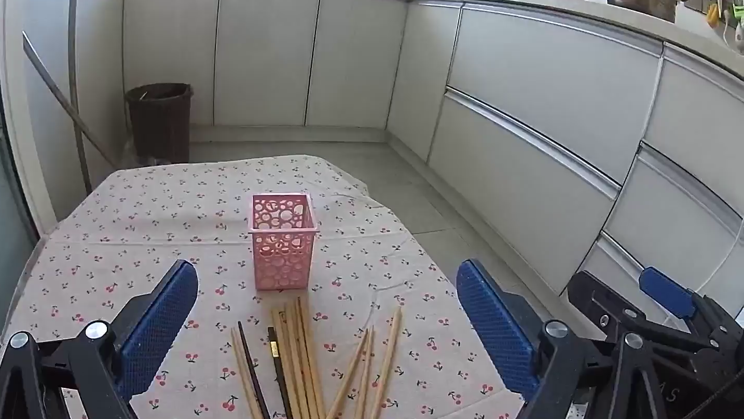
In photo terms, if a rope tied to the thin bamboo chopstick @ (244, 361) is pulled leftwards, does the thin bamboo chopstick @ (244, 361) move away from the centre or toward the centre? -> Away from the centre.
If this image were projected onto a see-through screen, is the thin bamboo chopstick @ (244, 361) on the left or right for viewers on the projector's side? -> Left.
